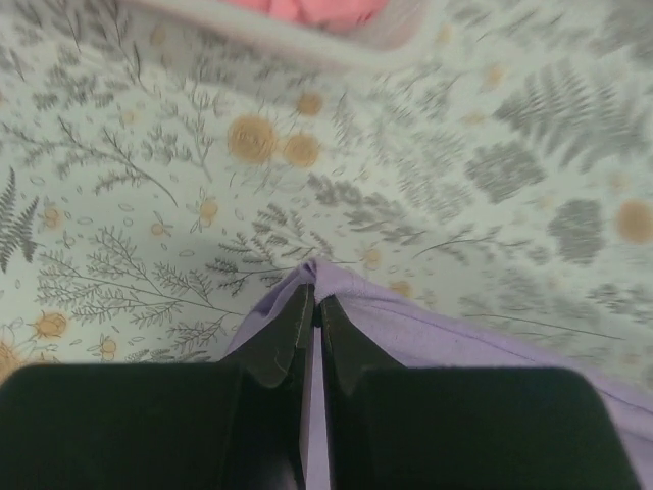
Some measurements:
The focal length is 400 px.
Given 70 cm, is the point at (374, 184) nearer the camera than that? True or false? True
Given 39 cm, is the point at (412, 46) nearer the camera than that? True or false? True
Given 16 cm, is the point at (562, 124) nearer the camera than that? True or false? False
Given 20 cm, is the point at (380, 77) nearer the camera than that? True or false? False
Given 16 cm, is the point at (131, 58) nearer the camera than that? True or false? False
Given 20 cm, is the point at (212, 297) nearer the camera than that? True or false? False
